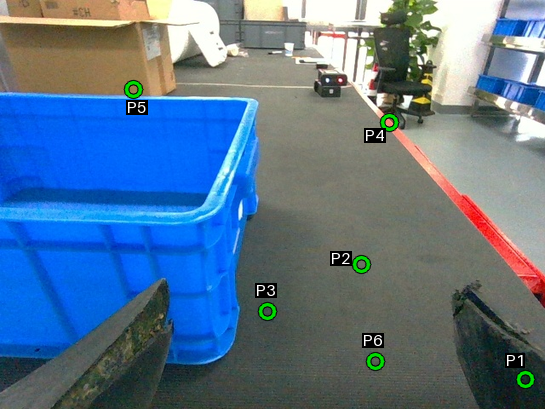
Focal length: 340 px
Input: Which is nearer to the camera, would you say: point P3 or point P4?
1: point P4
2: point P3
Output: 2
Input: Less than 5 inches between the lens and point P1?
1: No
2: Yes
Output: 2
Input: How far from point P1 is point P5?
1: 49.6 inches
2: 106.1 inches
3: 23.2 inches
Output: 1
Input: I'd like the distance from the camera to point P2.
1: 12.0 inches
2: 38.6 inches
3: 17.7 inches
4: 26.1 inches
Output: 3
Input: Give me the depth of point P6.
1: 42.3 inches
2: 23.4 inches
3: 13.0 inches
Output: 3
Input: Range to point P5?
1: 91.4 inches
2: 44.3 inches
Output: 2
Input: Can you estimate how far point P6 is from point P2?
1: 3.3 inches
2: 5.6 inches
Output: 2
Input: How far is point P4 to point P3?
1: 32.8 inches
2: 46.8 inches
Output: 1
